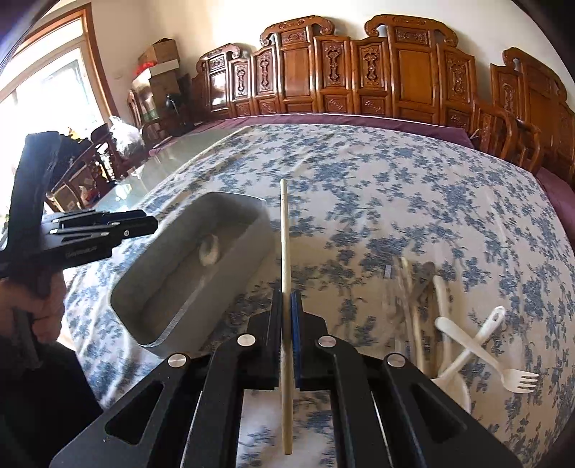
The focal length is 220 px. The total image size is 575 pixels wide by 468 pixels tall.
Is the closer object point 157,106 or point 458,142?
point 458,142

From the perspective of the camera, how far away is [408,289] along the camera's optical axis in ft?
0.657

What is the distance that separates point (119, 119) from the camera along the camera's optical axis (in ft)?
4.514

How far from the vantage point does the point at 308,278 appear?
0.235 m

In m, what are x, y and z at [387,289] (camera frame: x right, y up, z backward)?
(0.104, -0.048, -0.206)

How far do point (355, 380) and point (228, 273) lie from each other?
0.571 feet

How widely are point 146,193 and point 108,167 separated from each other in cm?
125.9

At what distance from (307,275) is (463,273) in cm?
18.7

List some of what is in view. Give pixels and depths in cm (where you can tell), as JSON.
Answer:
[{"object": "white plastic fork", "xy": [503, 370]}, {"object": "white plastic spoon", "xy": [454, 367], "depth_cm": 12.8}]

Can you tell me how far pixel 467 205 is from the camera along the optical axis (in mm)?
265

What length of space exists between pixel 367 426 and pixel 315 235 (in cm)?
24.8

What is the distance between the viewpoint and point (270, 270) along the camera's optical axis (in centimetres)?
25.4

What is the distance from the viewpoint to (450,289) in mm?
186

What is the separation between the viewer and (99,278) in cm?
30.1

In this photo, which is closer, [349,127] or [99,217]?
[99,217]

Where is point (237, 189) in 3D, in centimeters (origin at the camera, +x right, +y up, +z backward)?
(-9.2, 10.0, -40.0)

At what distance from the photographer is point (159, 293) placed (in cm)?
25.4

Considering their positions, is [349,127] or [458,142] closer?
[349,127]
